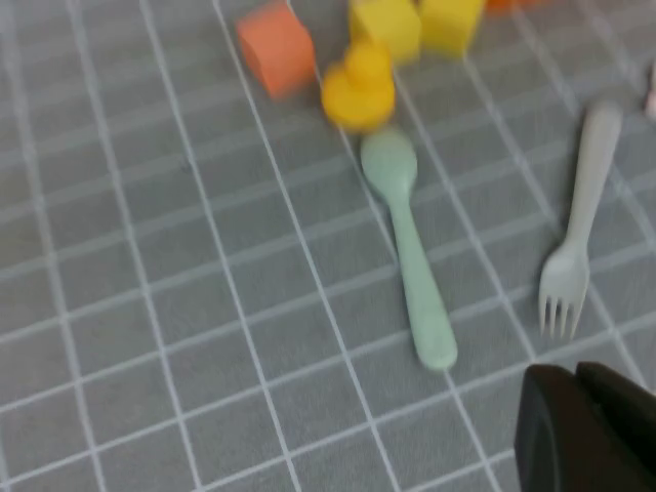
At which pixel can you see an orange cube, and how far away, in cm?
Answer: [275, 46], 40 centimetres
What's the range from the camera to the grey fork? In cm, please. No need to be exact.
Answer: 38 centimetres
Estimate how far from the lens the mint green spoon is. In cm, please. No need to be exact.
Answer: 38 centimetres
